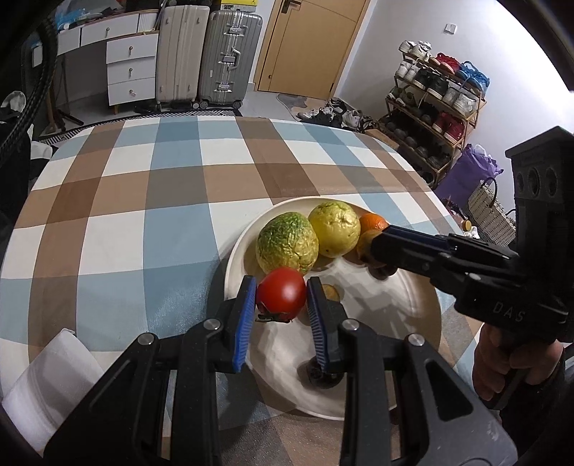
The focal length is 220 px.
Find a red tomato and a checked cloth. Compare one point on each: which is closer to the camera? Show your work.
Red tomato: pixel (281, 293), depth ~ 10.8 cm
Checked cloth: pixel (172, 186), depth ~ 20.7 cm
Compare the depths: 10.8 < 20.7
Answer: red tomato
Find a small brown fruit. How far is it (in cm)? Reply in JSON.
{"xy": [332, 292], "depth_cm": 15.2}
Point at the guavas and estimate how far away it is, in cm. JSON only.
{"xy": [287, 242], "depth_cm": 14.2}
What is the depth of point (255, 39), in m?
1.03
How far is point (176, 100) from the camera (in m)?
1.19
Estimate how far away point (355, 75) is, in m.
1.81
